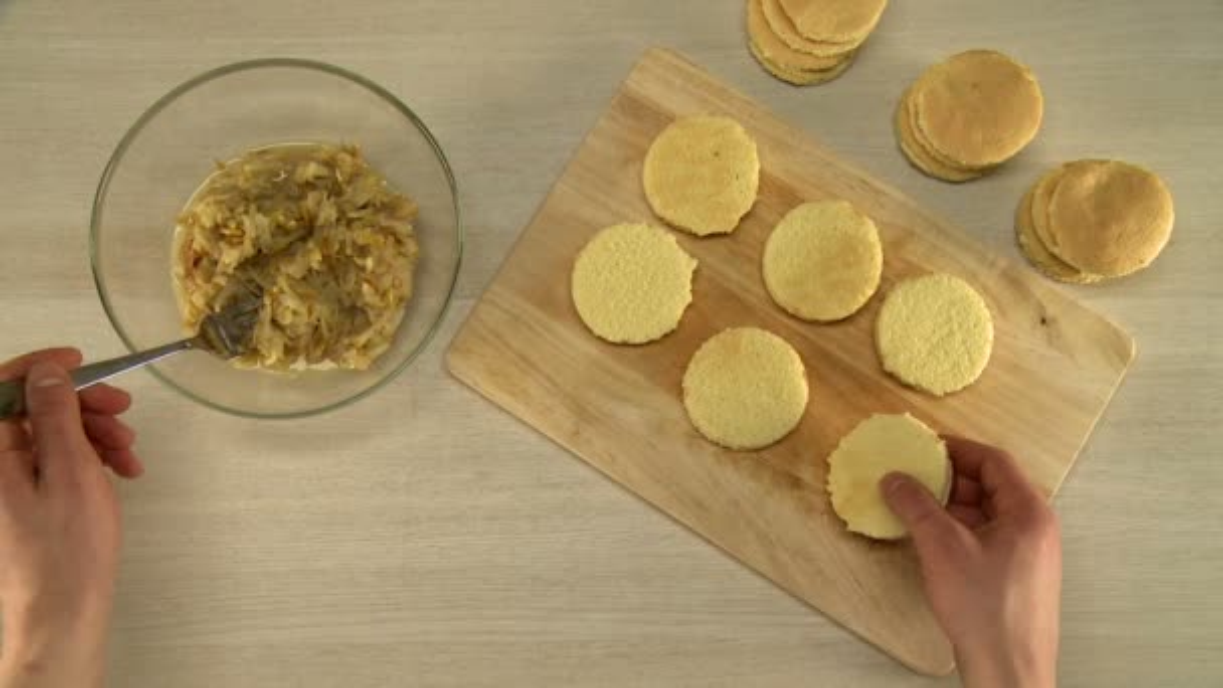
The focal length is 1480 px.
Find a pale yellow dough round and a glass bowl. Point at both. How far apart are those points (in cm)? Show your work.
Pale yellow dough round: pixel (1109, 218), depth: about 92.6 cm
Glass bowl: pixel (228, 135), depth: about 92.6 cm
Difference in the image plane: about 55.4 cm
Depth difference = 92.6 - 92.6 = 0.0 cm
Total distance = sqrt(difference in the image plane^2 + depth difference^2) = sqrt(55.4^2 + 0.0^2) = 55.4 cm
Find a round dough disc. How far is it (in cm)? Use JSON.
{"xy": [880, 461], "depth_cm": 89.5}
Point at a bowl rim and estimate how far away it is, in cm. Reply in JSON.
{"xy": [226, 73], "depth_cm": 89.3}
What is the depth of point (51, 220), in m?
0.953
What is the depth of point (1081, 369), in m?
0.937
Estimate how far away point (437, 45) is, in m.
0.992
